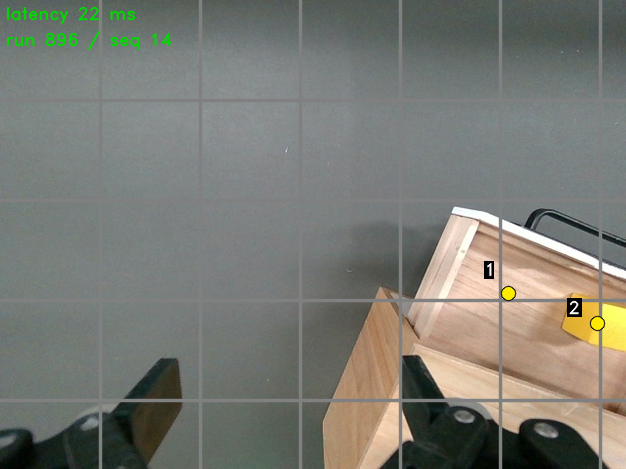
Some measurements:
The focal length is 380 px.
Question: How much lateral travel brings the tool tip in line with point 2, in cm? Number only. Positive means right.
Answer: 32.4

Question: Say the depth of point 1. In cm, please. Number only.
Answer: 46.4

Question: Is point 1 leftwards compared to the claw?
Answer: no

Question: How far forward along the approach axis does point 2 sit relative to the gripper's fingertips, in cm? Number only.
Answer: 25.2

